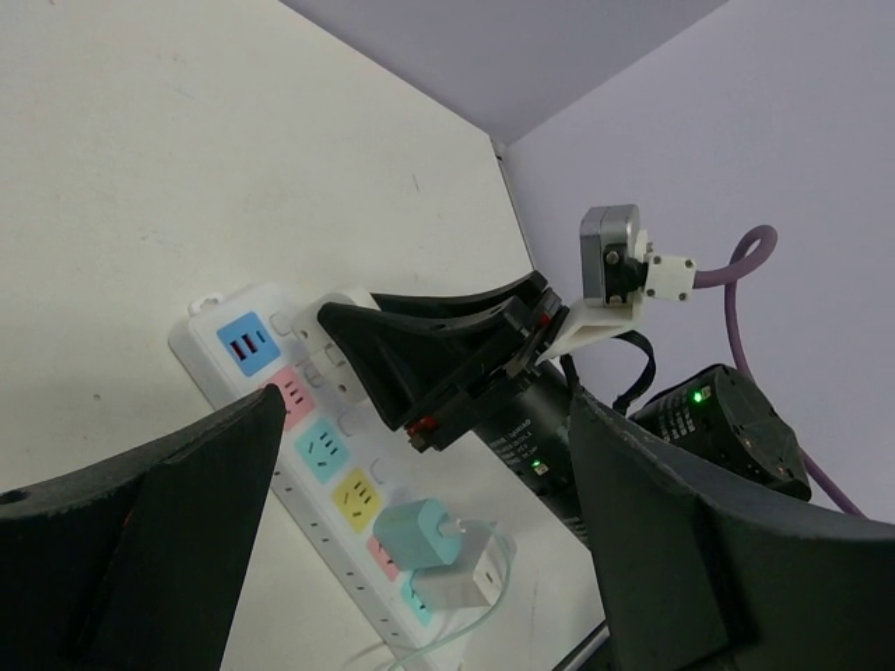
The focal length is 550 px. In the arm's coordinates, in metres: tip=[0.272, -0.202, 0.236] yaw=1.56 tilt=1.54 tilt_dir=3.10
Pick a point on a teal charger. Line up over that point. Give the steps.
Teal charger: at (409, 534)
Going straight down, the gripper lands at: (86, 548)
Gap right in the image ≈ 0.164 m
Gap up in the image ≈ 0.037 m
Image right, in the arm's axes = (cos(yaw), sin(yaw)) = (cos(1.56), sin(1.56)) = (0.011, 1.000)
Image up, in the arm's axes = (-sin(yaw), cos(yaw)) = (-1.000, 0.011)
Move = gap right × image right + gap up × image up = 0.164 × (0.011, 1.000) + 0.037 × (-1.000, 0.011) = (-0.035, 0.164) m
Goal = tip + move = (0.272, -0.202) + (-0.035, 0.164) = (0.237, -0.038) m
Length of the move = √((-0.035)² + 0.164²) = 0.168 m
Lined up to begin with (within 0.02 m)? 0.168 ≥ 0.02, so no
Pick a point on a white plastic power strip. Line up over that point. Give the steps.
White plastic power strip: at (337, 475)
Going straight down, the gripper lands at: (86, 548)
Gap right in the image ≈ 0.120 m
Gap up in the image ≈ 0.069 m
Image right, in the arm's axes = (cos(yaw), sin(yaw)) = (cos(1.56), sin(1.56)) = (0.011, 1.000)
Image up, in the arm's axes = (-sin(yaw), cos(yaw)) = (-1.000, 0.011)
Move = gap right × image right + gap up × image up = 0.120 × (0.011, 1.000) + 0.069 × (-1.000, 0.011) = (-0.068, 0.121) m
Goal = tip + move = (0.272, -0.202) + (-0.068, 0.121) = (0.204, -0.081) m
Length of the move = √((-0.068)² + 0.121²) = 0.139 m
Lined up to begin with (within 0.02 m)? 0.139 ≥ 0.02, so no
